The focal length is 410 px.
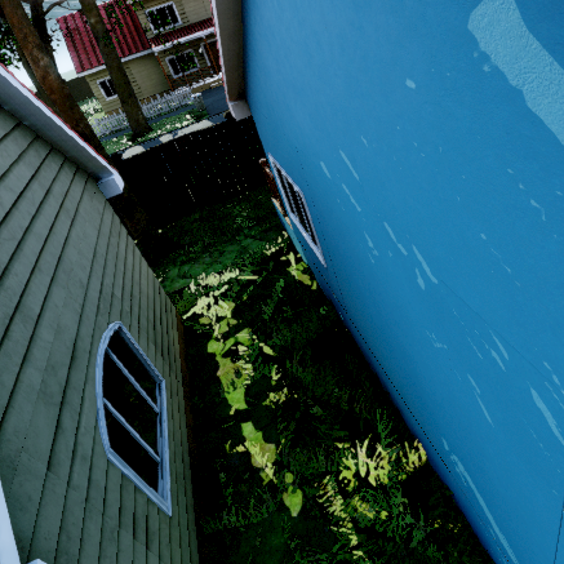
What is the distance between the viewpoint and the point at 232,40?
202 inches

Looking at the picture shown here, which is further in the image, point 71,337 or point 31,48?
point 31,48

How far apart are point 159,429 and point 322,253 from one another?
3.31 m

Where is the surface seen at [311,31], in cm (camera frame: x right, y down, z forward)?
(21, -175, 269)

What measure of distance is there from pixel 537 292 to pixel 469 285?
0.55 meters

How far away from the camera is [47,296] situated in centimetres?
426

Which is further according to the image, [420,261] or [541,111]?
[420,261]

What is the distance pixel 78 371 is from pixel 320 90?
11.3 feet

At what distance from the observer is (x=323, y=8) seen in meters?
2.34

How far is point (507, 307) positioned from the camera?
6.18 feet

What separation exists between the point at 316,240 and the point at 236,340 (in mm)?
3051

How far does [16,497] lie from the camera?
9.57 feet

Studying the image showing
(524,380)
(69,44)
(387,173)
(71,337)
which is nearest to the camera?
(524,380)

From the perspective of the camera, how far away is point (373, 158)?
8.67 feet

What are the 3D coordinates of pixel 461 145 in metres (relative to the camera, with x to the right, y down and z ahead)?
(0.76, -0.58, 1.64)

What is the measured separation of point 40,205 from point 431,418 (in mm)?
4894

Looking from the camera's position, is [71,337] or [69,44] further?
[69,44]

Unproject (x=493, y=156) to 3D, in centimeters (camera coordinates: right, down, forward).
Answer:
(81, -48, 148)

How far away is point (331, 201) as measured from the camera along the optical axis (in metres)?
4.39

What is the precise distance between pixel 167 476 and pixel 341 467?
7.12 ft

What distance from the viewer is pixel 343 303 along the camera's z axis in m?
6.60

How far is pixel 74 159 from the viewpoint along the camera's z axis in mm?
6494

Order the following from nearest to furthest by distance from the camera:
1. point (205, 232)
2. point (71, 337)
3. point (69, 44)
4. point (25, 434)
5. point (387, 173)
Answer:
point (387, 173) → point (25, 434) → point (71, 337) → point (205, 232) → point (69, 44)
